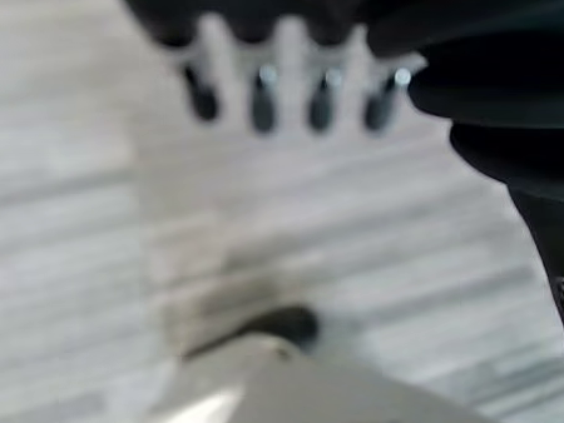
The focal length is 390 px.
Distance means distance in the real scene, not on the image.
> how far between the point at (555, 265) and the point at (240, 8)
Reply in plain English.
The point at (555, 265) and the point at (240, 8) sit about 11.3cm from each other.
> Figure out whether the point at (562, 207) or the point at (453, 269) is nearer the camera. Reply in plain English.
Comparing how far the point at (453, 269) and the point at (562, 207) are from the camera, the nearer is the point at (562, 207).
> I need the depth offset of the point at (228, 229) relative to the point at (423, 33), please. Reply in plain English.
In this image, the point at (228, 229) is behind the point at (423, 33) by roughly 49.3cm.
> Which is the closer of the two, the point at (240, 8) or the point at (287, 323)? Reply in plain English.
Comparing the point at (240, 8) with the point at (287, 323), the nearer to the camera is the point at (240, 8).
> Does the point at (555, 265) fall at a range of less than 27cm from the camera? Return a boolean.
True
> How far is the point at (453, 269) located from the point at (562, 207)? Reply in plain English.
From the point at (453, 269) to the point at (562, 207) it is 55.0cm.
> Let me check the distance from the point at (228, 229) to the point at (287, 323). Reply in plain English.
The segment joining the point at (228, 229) and the point at (287, 323) has a length of 15.4cm.
